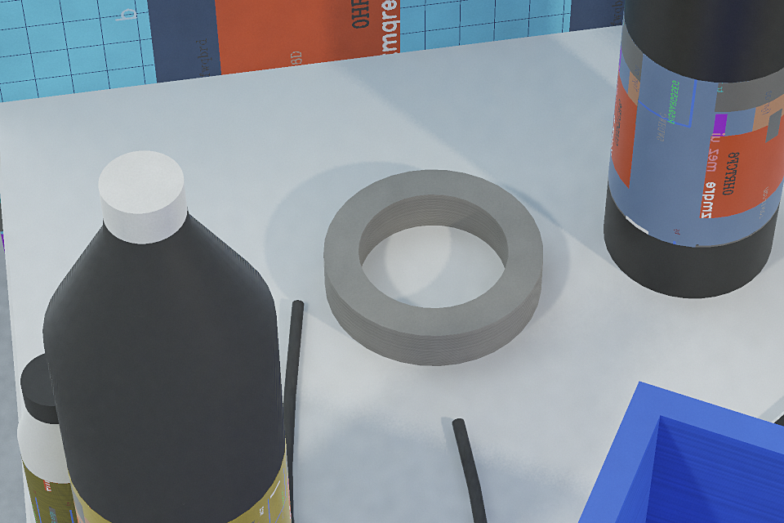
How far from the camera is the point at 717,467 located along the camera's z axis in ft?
3.03

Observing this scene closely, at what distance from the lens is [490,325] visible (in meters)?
1.13

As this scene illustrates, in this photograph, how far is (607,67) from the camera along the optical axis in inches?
50.48

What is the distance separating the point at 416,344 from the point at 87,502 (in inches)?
10.66

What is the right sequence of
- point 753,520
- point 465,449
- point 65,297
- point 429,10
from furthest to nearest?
point 429,10
point 465,449
point 753,520
point 65,297

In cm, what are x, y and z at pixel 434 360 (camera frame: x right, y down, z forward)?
(2.1, 4.9, 114.3)

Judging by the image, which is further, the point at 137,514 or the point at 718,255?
the point at 718,255

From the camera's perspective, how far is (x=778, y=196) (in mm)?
1149

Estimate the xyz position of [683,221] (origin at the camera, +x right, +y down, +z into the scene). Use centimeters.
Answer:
(14.3, -1.9, 113.0)

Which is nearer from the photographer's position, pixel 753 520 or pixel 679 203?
pixel 753 520

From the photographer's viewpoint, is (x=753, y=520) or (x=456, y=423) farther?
(x=456, y=423)

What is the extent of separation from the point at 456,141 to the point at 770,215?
0.19m

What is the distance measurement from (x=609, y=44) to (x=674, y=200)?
0.20m

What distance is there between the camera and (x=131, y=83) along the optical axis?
127.4cm

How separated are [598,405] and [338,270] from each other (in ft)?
0.48

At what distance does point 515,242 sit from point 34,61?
28.7 centimetres

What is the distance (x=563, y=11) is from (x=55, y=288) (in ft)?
1.08

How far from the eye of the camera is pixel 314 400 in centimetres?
113.2

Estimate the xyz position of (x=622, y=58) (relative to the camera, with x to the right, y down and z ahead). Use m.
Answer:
(0.110, -0.097, 1.097)

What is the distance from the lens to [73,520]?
1036 mm

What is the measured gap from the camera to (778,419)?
1112 mm

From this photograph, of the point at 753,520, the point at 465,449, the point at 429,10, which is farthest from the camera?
the point at 429,10

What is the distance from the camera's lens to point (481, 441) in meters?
1.11
